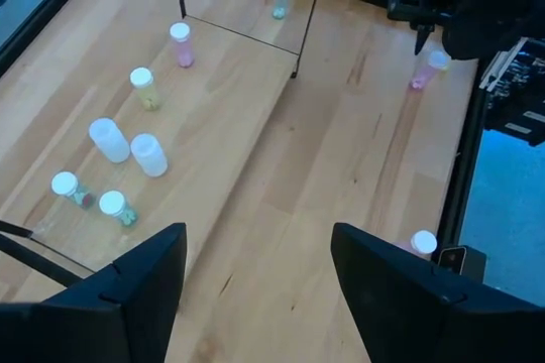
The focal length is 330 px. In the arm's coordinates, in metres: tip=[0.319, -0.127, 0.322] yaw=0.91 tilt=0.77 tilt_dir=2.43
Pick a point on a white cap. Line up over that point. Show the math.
White cap: pixel (65, 185)
Going straight down, the gripper lands at: (223, 305)
Offset right in the picture ≈ -0.179 m
Offset up in the picture ≈ 0.117 m
Picture right, in the arm's axes = (cos(yaw), sin(yaw)) = (cos(0.91), sin(0.91)) = (0.614, 0.790)
Picture up, in the arm's axes = (-sin(yaw), cos(yaw)) = (-0.790, 0.614)
Move = offset right * picture right + offset up * picture up = -0.179 * (0.614, 0.790) + 0.117 * (-0.790, 0.614) = (-0.202, -0.070) m
Goal = tip + move = (0.319, -0.127) + (-0.202, -0.070) = (0.117, -0.197) m
Distance to move = sqrt((-0.202)^2 + (-0.070)^2) = 0.214 m
Lined up before the move (within 0.02 m)? 0.214 >= 0.02, so no
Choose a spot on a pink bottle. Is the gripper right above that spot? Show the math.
Pink bottle: pixel (179, 30)
Going straight down, the gripper lands at: (223, 305)
Offset right in the picture ≈ -0.067 m
Offset up in the picture ≈ 0.338 m
Picture right, in the arm's axes = (cos(yaw), sin(yaw)) = (cos(0.91), sin(0.91)) = (0.614, 0.790)
Picture up, in the arm's axes = (-sin(yaw), cos(yaw)) = (-0.790, 0.614)
Move = offset right * picture right + offset up * picture up = -0.067 * (0.614, 0.790) + 0.338 * (-0.790, 0.614) = (-0.308, 0.155) m
Goal = tip + move = (0.319, -0.127) + (-0.308, 0.155) = (0.011, 0.028) m
Distance to move = sqrt((-0.308)^2 + 0.155^2) = 0.345 m
Lined up (within 0.02 m)? 0.345 >= 0.02, so no
